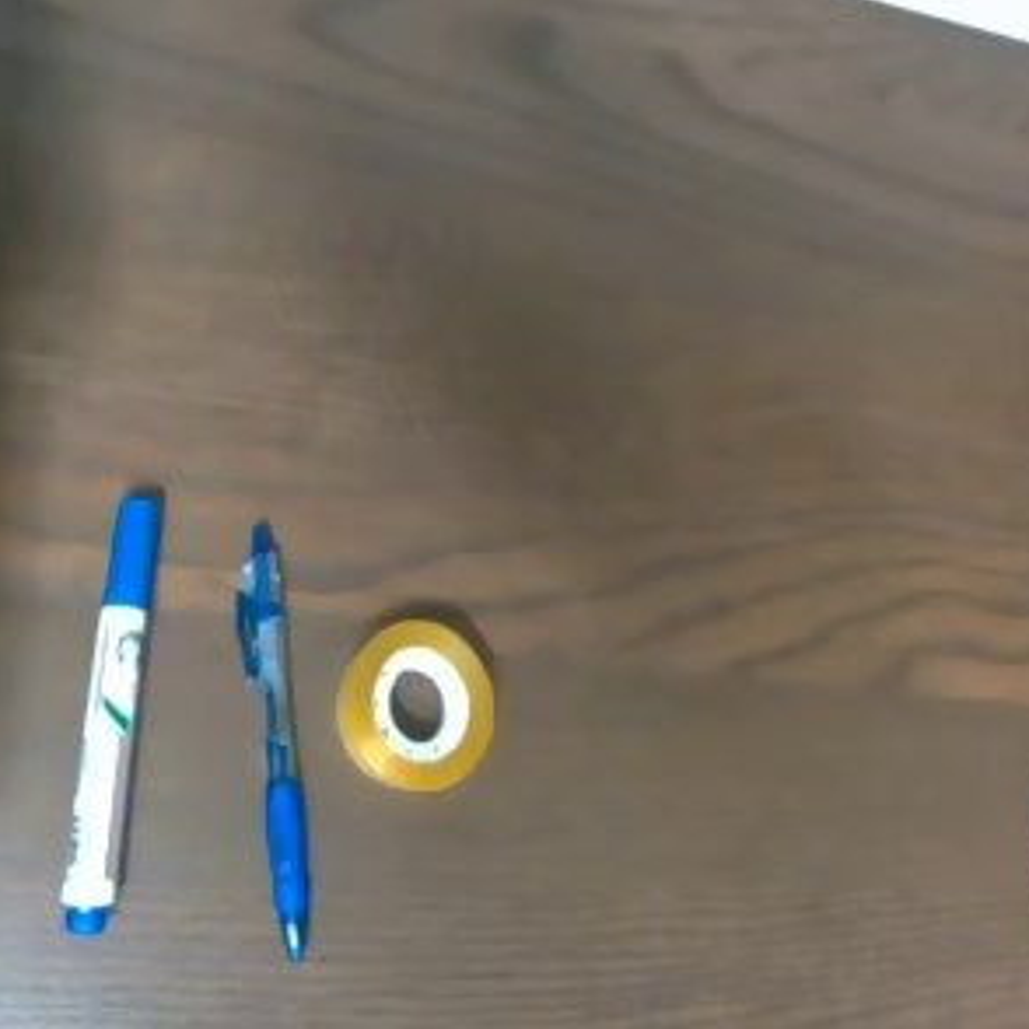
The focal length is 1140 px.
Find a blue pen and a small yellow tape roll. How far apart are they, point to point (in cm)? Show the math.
Blue pen: pixel (271, 740), depth ≈ 39.1 cm
Small yellow tape roll: pixel (418, 708), depth ≈ 40.8 cm
Gap across the image ≈ 5.0 cm
Depth gap = 40.8 - 39.1 = 1.7 cm
Total distance = √(gap across the image² + depth gap²) = √(5.0² + 1.7²) = 5.3 cm
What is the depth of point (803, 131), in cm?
54.6
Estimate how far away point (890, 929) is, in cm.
43.3
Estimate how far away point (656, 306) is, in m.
0.49
